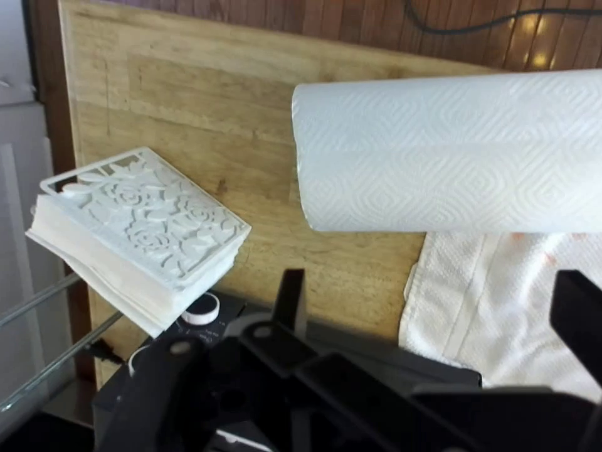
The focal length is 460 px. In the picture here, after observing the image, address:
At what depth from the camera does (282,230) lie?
0.55 meters

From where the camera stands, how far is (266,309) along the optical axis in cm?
57.2

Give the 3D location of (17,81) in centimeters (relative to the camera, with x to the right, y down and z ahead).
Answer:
(-90.9, -46.4, 158.1)

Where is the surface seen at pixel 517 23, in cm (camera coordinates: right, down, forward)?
(60.9, -57.1, 125.2)

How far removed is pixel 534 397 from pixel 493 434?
1.6cm

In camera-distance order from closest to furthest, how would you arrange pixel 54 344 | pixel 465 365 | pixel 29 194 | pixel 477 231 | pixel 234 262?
pixel 477 231
pixel 465 365
pixel 234 262
pixel 29 194
pixel 54 344

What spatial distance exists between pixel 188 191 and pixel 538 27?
3.839ft

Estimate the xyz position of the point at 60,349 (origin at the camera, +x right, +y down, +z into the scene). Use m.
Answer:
(-0.941, 0.489, 1.909)

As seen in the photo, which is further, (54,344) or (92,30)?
(54,344)

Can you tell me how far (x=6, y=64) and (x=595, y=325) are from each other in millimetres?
1853

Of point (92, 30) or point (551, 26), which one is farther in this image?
point (551, 26)

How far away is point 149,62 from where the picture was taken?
1.762 feet

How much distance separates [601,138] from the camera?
0.35 m

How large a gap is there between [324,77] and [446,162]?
16.5 cm

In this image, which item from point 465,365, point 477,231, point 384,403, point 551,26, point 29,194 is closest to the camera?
point 384,403

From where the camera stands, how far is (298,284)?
0.14 metres

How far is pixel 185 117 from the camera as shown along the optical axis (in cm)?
54.4

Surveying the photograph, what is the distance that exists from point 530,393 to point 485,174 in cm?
31.6

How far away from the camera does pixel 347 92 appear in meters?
0.42

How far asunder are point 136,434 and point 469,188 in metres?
0.35

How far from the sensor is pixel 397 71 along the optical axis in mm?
448

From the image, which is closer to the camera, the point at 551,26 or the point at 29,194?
the point at 551,26

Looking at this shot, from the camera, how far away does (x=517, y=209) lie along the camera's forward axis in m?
0.38
